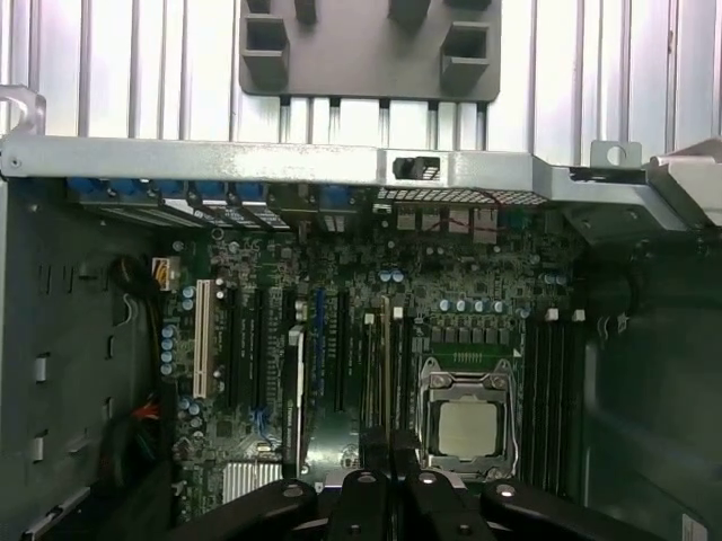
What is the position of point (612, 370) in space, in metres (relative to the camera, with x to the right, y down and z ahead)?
(0.179, 0.066, 0.314)

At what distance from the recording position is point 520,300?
0.342m

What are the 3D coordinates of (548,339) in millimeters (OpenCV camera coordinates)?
(145, 48, 340)

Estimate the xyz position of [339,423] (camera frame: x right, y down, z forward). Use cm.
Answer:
(-1.5, 11.0, 33.7)

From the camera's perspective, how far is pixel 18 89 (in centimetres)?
21.7

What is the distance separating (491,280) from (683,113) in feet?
0.718

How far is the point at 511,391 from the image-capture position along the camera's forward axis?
33.8 cm

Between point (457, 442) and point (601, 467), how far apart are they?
0.340 feet

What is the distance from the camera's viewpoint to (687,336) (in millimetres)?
239

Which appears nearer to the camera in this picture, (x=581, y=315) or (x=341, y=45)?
(x=581, y=315)

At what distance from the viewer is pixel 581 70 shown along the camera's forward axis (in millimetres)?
364

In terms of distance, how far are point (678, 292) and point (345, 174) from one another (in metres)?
0.200

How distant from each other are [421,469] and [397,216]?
0.745 ft

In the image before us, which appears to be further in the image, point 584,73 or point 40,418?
point 584,73

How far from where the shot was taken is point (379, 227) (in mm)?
338

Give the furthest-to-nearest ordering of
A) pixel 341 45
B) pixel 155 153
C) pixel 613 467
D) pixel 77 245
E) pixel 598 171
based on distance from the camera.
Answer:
pixel 341 45, pixel 613 467, pixel 77 245, pixel 598 171, pixel 155 153

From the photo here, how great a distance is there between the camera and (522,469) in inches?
13.33

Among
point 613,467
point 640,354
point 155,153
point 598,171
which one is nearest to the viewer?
point 155,153

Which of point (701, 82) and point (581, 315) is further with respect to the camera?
point (701, 82)

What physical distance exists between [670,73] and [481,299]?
250 mm

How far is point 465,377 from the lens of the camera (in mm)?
337

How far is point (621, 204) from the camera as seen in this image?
20.9 centimetres

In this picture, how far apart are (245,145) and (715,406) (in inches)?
10.06
